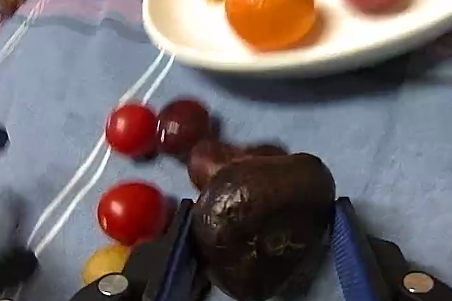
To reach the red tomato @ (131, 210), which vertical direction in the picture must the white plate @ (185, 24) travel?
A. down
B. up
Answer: A.
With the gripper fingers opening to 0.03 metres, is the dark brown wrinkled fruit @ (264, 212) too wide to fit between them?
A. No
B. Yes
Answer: B.
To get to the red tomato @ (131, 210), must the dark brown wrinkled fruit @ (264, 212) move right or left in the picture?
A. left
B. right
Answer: A.
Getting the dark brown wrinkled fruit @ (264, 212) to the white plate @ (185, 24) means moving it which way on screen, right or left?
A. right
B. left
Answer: B.
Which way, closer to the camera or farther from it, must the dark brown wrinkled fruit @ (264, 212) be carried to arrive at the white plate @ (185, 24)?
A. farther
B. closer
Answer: A.
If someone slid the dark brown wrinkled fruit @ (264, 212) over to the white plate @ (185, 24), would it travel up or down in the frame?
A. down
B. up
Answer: B.
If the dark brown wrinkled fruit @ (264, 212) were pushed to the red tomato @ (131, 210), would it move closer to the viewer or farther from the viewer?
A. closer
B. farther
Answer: B.
